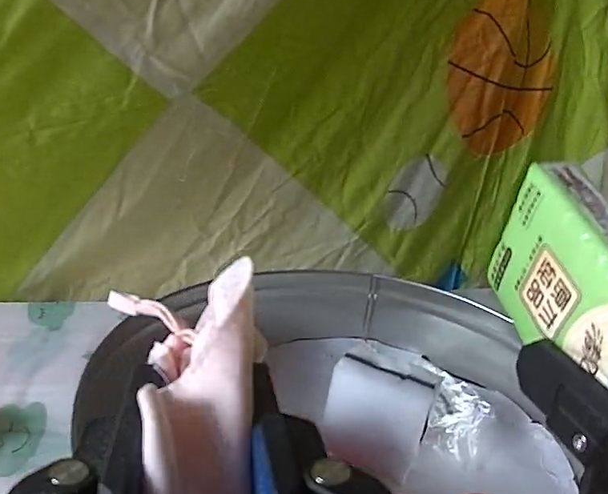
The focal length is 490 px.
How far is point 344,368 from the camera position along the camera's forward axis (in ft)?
0.788

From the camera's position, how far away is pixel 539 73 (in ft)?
1.392

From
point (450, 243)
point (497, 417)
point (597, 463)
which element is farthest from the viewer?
point (450, 243)

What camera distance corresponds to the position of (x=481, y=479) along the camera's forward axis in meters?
0.242

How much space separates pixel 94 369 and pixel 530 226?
7.44 inches

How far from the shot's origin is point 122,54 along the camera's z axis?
11.66 inches

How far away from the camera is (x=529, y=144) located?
0.452m

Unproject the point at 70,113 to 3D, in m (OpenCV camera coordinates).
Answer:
(-0.157, -0.094, 0.300)

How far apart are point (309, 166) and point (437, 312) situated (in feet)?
0.522

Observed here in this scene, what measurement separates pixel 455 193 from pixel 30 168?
1.199ft

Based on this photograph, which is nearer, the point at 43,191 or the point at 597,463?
the point at 597,463

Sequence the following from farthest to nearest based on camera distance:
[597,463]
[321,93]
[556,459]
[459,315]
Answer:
[321,93] > [459,315] > [556,459] > [597,463]

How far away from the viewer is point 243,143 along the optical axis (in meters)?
0.374

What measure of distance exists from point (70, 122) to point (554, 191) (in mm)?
298

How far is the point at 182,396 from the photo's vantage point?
3.76 inches

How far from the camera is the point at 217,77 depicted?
0.334m

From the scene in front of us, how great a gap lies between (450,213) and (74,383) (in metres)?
0.356

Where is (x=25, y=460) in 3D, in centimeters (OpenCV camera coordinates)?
(-14.5, 11.7, 21.4)

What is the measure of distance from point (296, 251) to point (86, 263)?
0.588 ft

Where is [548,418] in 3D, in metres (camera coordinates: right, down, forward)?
(0.070, 0.045, 0.118)

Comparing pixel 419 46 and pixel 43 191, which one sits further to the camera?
pixel 419 46

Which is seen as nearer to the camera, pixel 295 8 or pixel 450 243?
pixel 295 8

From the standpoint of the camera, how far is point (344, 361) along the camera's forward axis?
0.799ft
